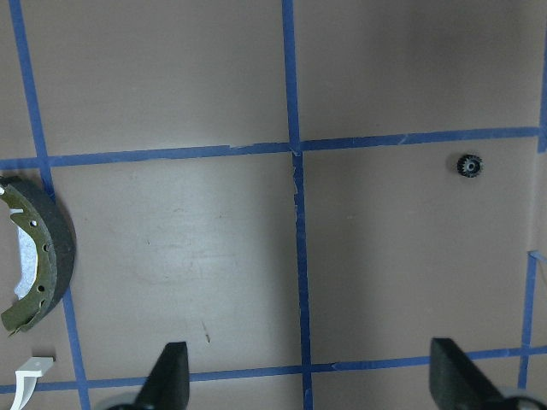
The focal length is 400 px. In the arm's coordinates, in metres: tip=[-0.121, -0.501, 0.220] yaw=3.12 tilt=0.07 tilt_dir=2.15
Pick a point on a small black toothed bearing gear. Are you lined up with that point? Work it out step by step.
Small black toothed bearing gear: at (470, 164)
Going straight down, the gripper lands at: (279, 223)
Error right in the image ≈ 0.186 m
Error up in the image ≈ 0.055 m
Image right, in the arm's axes = (cos(yaw), sin(yaw)) = (cos(3.12), sin(3.12)) = (-1.000, 0.022)
Image up, in the arm's axes = (-sin(yaw), cos(yaw)) = (-0.022, -1.000)
Move = error right × image right + error up × image up = 0.186 × (-1.000, 0.022) + 0.055 × (-0.022, -1.000) = (-0.187, -0.051) m
Goal = tip + move = (-0.121, -0.501) + (-0.187, -0.051) = (-0.308, -0.552) m
Length of the move = √((-0.187)² + (-0.051)²) = 0.194 m
Lined up (within 0.02 m)? 0.194 ≥ 0.02, so no
